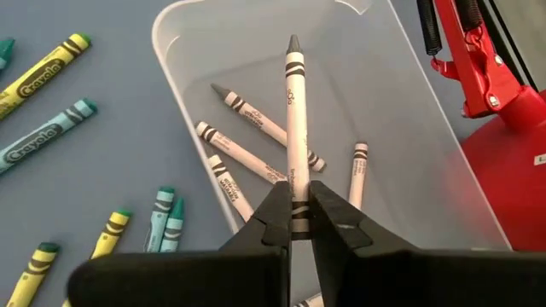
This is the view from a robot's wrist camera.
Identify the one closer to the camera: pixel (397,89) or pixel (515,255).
Pixel (515,255)
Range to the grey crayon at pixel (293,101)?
0.119 m
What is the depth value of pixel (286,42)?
0.187 m
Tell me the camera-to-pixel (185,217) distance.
0.163 m
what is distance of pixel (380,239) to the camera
0.064 m
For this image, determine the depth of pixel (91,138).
0.158 m
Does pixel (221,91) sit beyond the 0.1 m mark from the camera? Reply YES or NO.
YES
